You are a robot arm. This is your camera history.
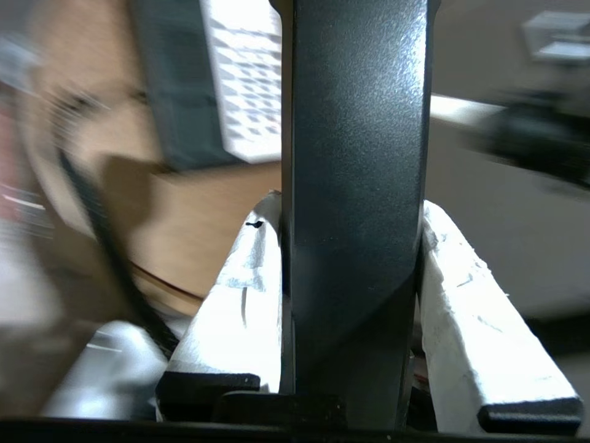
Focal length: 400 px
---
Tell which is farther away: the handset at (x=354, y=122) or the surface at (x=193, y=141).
The surface at (x=193, y=141), I'd say.
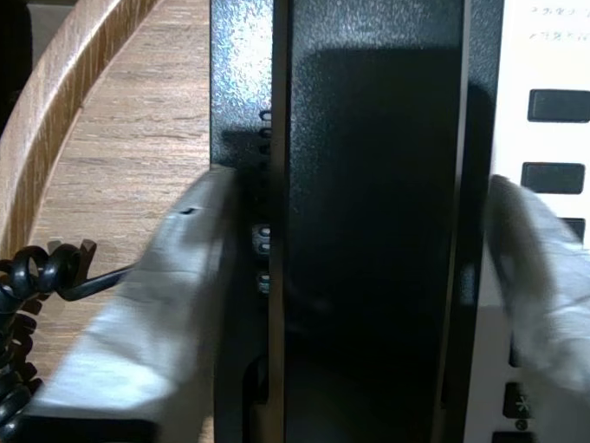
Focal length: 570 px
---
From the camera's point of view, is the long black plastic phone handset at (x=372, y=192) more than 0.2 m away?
No.
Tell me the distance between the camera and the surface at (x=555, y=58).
The depth is 0.132 m.
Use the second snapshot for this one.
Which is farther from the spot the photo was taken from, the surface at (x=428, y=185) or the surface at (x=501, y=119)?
I'd go with the surface at (x=501, y=119).
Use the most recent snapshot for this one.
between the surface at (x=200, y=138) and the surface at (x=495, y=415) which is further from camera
It would be the surface at (x=200, y=138).
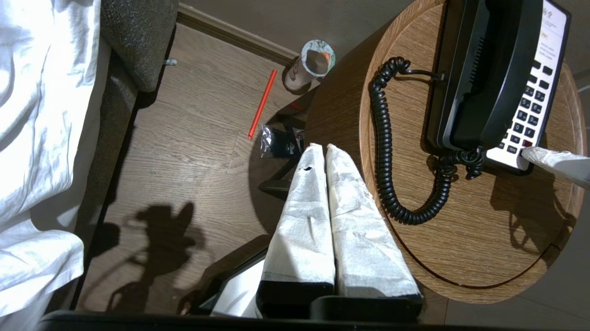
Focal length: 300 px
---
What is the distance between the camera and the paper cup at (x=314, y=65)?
Its depth is about 0.793 m.
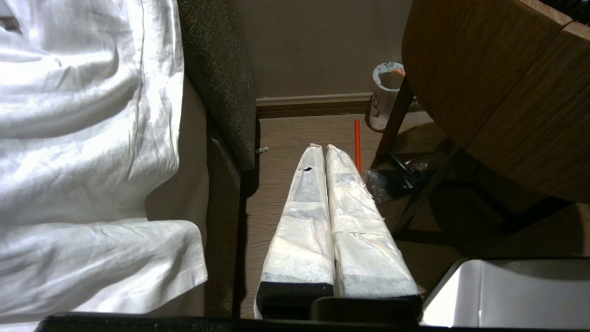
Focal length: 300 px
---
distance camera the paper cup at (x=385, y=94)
Close to 0.756 m.
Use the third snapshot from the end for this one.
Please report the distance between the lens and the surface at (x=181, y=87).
It's 0.185 m away.
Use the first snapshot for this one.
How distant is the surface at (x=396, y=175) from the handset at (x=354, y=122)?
Best guess: 0.019 m.
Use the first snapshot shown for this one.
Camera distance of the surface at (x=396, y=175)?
Close to 0.111 m.
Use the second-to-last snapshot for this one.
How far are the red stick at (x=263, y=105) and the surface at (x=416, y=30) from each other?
approx 0.619 m
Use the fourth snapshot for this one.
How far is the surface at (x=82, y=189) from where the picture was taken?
Its depth is about 0.192 m.
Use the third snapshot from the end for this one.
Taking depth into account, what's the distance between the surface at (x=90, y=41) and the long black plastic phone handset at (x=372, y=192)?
About 0.138 m, straight-line.
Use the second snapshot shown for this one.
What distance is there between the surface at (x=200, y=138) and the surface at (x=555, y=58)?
Best guess: 0.108 m.
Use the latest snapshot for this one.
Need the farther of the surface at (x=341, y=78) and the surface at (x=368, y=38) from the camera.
My answer is the surface at (x=341, y=78).
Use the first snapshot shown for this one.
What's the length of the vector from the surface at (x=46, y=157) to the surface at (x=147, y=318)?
It's about 0.160 m.
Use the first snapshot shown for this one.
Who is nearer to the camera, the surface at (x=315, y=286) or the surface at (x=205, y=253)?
The surface at (x=315, y=286), it seems.
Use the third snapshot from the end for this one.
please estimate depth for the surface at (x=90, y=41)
It's roughly 0.184 m from the lens.
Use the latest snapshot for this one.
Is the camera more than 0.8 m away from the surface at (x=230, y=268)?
No.
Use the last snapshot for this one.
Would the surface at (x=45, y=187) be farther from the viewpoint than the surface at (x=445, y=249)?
No.
